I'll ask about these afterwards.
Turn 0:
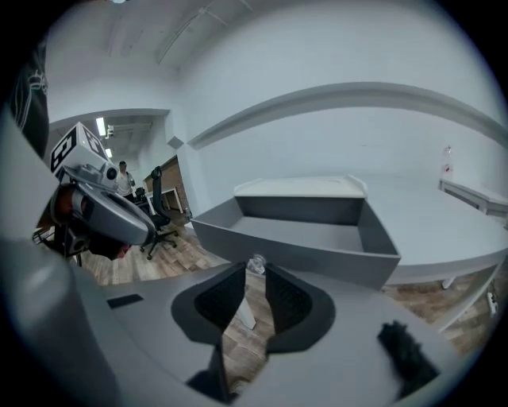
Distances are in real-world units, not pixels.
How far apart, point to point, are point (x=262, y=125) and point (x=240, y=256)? about 52.2 in
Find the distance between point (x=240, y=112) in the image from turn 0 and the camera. about 41.9 in
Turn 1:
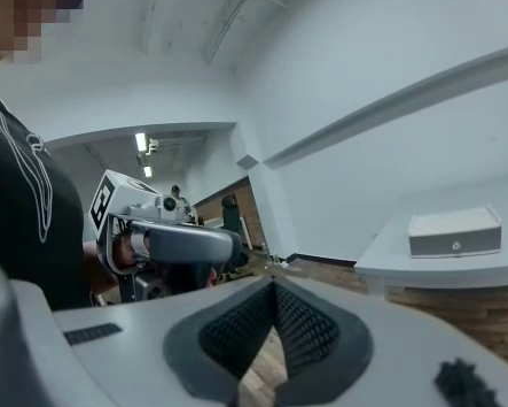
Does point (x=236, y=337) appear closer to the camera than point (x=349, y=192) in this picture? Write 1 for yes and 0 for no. 1
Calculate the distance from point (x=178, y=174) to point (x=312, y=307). about 225.5 in
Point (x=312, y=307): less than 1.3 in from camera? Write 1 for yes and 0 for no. 0
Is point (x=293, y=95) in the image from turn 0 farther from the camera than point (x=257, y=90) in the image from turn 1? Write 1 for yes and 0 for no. 0
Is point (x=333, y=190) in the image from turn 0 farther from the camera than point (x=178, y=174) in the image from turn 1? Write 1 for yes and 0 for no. 0
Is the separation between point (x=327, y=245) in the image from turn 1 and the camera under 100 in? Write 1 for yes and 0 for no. 1
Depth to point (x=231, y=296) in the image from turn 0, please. about 3.0 in
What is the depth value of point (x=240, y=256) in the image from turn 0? about 5.5 in
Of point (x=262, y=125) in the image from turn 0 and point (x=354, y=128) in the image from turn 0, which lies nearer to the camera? point (x=354, y=128) in the image from turn 0
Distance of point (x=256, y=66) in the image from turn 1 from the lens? about 71.4 in
